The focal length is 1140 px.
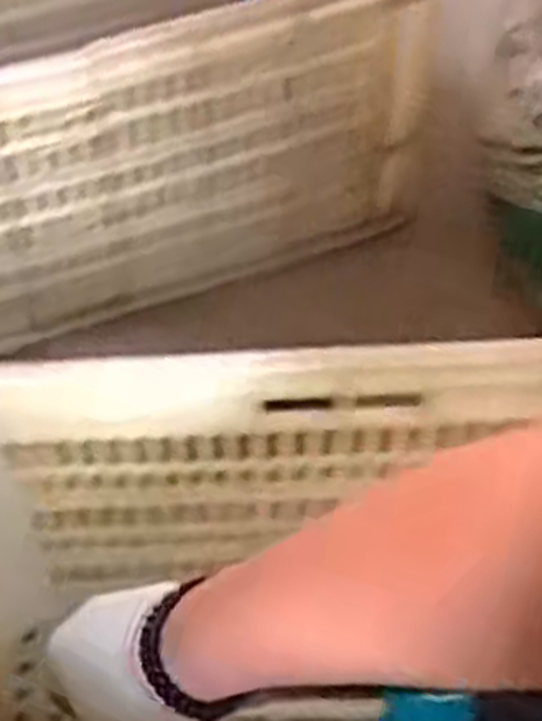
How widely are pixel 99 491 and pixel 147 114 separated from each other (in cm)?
31.9

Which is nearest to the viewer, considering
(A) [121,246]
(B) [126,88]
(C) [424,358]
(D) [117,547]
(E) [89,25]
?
(C) [424,358]

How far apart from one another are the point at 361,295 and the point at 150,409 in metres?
0.484

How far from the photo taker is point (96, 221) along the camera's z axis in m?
0.949

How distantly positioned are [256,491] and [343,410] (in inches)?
3.65

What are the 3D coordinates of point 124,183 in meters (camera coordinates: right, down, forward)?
(-0.120, -0.145, 0.936)

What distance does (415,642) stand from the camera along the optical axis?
0.405 m

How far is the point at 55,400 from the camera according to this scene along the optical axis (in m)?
0.652

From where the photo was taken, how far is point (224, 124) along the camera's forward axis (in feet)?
3.055

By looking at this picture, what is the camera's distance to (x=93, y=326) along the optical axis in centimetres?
102.9

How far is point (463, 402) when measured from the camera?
675mm

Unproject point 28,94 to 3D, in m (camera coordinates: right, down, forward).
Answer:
(-0.178, -0.195, 0.841)

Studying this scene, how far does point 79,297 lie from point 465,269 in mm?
378

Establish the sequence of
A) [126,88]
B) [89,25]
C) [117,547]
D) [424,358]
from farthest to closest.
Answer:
[89,25] → [126,88] → [117,547] → [424,358]

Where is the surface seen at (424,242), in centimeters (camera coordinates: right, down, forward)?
(15.5, -11.9, 116.9)

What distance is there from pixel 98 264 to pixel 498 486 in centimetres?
66.3

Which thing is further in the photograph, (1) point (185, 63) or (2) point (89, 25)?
(2) point (89, 25)

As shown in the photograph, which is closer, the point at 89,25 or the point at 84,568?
the point at 84,568

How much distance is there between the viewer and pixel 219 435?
2.251ft

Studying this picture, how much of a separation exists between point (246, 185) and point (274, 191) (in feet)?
0.102

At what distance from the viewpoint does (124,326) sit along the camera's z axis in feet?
3.429

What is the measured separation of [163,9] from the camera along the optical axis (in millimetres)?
1256

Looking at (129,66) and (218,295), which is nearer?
(129,66)
